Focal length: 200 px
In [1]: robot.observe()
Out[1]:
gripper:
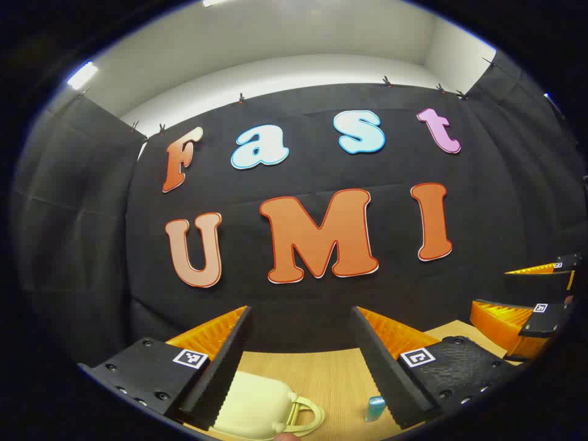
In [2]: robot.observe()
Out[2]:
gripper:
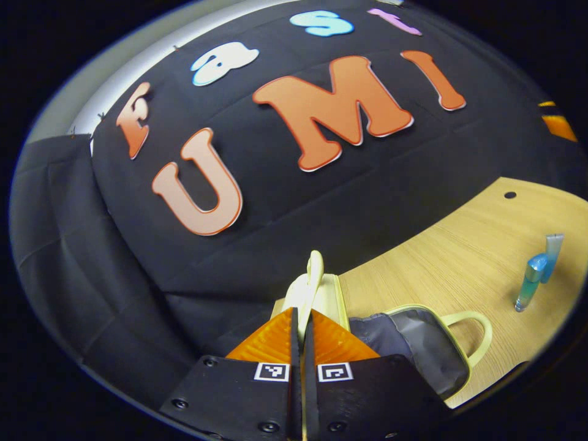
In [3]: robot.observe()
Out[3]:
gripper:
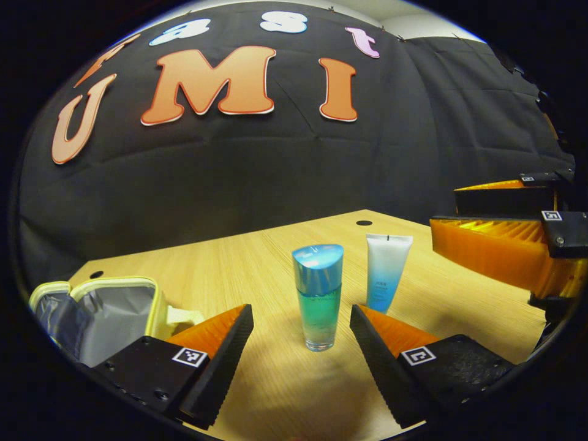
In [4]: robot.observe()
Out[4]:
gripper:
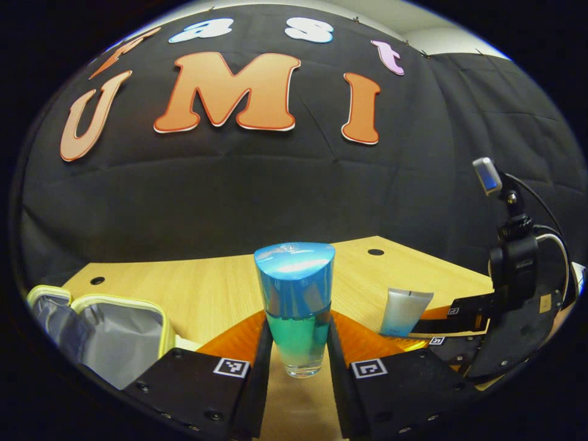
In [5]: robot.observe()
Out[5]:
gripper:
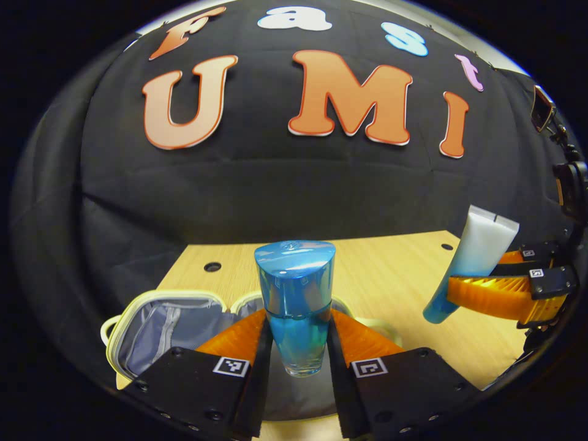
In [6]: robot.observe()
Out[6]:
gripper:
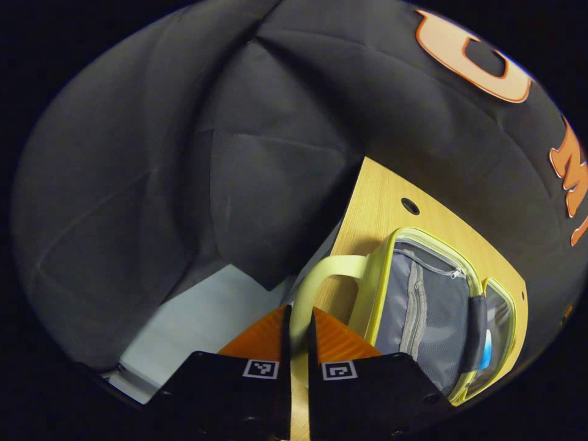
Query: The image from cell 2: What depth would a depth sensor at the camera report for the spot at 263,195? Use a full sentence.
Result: Along the camera's viewing axis, the spot at 263,195 is 0.554 meters out.
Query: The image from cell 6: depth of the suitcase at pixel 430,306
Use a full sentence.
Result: The range from the camera to the suitcase at pixel 430,306 is 0.184 meters.
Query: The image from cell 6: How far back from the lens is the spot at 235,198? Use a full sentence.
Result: The spot at 235,198 has a depth from the camera of 0.588 meters.
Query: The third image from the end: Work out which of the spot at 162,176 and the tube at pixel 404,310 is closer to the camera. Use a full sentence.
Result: Out of the spot at 162,176 and the tube at pixel 404,310, closest to the camera is the tube at pixel 404,310.
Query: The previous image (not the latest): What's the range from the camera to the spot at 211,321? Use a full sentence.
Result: The spot at 211,321 sits 0.284 meters from the camera.
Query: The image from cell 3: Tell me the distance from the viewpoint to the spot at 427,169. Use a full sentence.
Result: The distance between the lens and the spot at 427,169 is 0.573 meters.
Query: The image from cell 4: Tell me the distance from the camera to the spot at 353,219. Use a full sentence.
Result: From the lens, the spot at 353,219 is about 0.734 meters away.
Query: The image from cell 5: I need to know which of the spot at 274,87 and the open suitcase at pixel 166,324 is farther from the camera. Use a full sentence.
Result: Of the two, the spot at 274,87 and the open suitcase at pixel 166,324, the farther is the spot at 274,87.
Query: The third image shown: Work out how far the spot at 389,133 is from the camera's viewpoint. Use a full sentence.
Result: From where the picture was taken, the spot at 389,133 is about 0.673 meters away.
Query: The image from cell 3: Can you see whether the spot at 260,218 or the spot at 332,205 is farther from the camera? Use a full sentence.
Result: Of the two, the spot at 260,218 and the spot at 332,205, the farther is the spot at 332,205.
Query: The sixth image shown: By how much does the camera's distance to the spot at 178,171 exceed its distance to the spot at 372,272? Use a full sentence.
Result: Behind the spot at 372,272, at a greater camera distance, sits the spot at 178,171, by 0.239 meters.
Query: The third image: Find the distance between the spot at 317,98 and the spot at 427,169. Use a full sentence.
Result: Taking depth into account, the spot at 317,98 and the spot at 427,169 are 0.480 meters apart.
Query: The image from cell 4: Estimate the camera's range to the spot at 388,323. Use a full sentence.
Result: The depth of the spot at 388,323 is 0.196 meters.
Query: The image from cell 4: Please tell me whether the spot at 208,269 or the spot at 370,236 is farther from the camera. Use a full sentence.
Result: Given the spot at 208,269 and the spot at 370,236, the farther one from the lens is the spot at 370,236.
